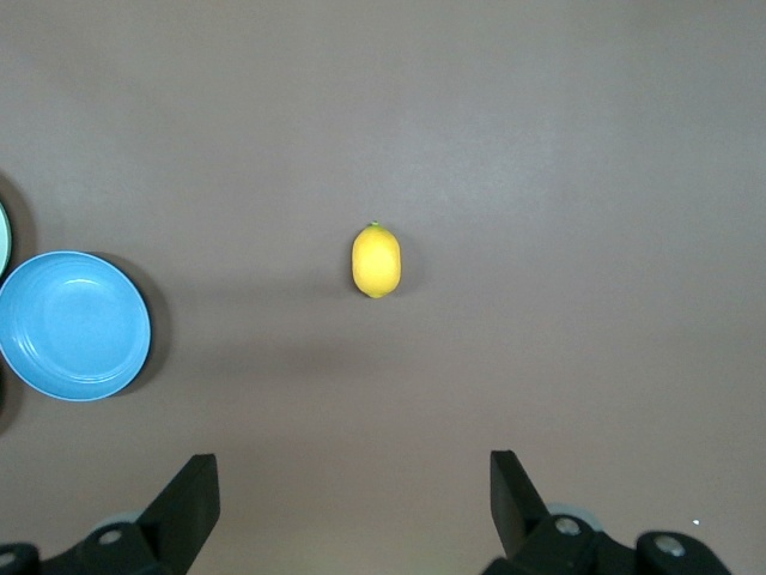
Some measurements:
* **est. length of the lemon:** 0.09 m.
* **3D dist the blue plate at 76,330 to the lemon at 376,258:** 0.42 m.
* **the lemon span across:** 0.06 m.
